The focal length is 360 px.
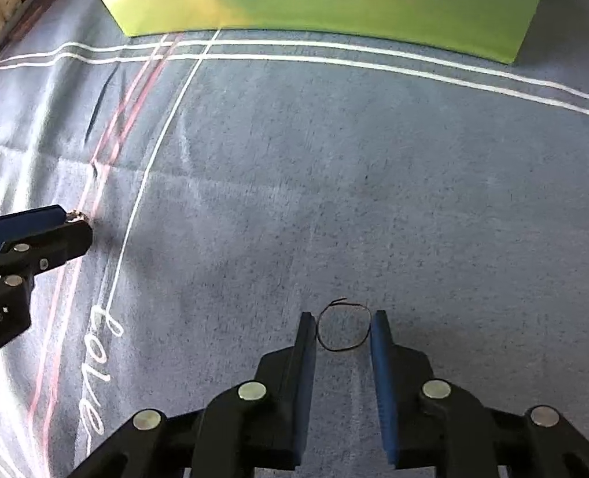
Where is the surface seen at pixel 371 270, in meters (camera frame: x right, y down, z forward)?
(0.031, 0.013, 0.141)

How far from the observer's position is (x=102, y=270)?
167 millimetres

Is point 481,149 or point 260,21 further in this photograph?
point 260,21

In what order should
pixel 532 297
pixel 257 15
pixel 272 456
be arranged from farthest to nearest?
pixel 257 15 → pixel 532 297 → pixel 272 456

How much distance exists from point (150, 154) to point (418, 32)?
16.2cm

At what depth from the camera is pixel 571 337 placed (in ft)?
0.374

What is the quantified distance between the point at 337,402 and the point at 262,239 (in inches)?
2.95

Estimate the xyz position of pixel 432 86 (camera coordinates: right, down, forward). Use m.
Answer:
(0.070, -0.080, 0.163)

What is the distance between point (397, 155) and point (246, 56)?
0.368 ft

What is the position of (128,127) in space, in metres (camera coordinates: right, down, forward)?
(-0.103, -0.066, 0.194)

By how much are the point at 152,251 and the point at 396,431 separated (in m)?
0.138

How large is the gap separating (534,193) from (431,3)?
0.356 feet

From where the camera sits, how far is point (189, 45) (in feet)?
0.681

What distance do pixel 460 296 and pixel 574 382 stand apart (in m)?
0.068

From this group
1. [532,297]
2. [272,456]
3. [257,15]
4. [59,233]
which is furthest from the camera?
[257,15]

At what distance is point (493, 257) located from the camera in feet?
0.435

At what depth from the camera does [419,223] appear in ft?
0.470

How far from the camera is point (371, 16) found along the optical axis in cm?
16.4

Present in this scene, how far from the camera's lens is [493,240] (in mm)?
135

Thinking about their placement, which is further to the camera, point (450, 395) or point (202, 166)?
point (202, 166)

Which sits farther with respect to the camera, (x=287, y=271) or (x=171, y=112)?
(x=171, y=112)

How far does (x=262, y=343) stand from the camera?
0.462 ft

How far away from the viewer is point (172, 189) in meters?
0.172
